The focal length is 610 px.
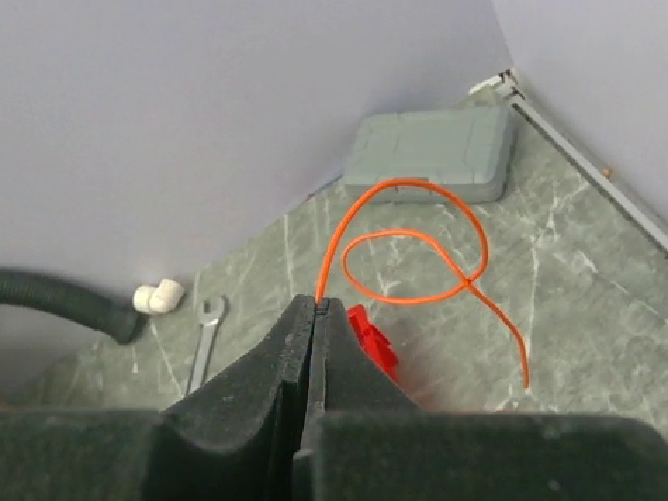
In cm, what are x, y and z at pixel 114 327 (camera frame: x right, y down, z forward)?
(-29.8, 10.4, 83.4)

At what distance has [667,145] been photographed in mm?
528

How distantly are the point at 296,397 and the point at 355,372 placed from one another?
0.012 meters

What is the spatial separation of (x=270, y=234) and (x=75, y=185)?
255 mm

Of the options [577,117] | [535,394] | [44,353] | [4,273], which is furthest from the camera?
[44,353]

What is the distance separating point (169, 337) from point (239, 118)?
12.10 inches

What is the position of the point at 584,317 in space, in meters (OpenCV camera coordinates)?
(0.244, 0.065, 0.592)

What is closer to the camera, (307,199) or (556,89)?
(556,89)

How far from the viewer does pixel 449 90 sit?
0.807 meters

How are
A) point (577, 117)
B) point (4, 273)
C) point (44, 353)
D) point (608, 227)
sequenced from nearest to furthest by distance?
point (608, 227) < point (577, 117) < point (4, 273) < point (44, 353)

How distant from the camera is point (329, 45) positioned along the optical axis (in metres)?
0.708

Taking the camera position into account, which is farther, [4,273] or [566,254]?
[4,273]

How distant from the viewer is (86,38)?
2.015 ft

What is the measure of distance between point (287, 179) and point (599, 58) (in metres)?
0.416

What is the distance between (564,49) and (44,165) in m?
0.582

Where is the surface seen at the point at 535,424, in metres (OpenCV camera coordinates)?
(0.011, 0.009, 0.033)

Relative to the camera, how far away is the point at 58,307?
79.7 centimetres

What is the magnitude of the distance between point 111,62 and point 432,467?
68.5 cm

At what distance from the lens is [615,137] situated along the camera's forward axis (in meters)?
0.626

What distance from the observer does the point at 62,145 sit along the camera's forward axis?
2.246ft

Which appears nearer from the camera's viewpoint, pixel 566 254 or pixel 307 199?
pixel 566 254

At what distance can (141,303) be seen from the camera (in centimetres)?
84.1

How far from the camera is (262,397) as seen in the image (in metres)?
0.085
